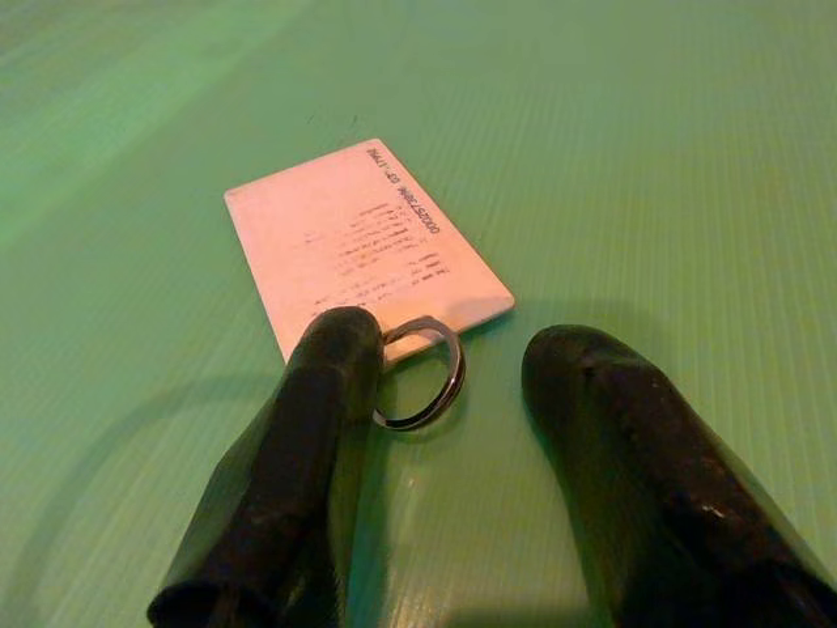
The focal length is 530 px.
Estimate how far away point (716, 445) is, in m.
0.064
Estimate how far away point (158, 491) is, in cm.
11.2
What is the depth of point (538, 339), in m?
0.105
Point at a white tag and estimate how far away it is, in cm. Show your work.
Location: (360, 241)
Opposite edges: (259, 292), (450, 222)
Span in pixels = sqrt((450 - 259)^2 + (292 - 222)^2) = 203 px
Actual span: about 5.1 cm
Depth = focal length * actual span / span in pixels = 530 * 5.1 / 203 = 13.3 cm
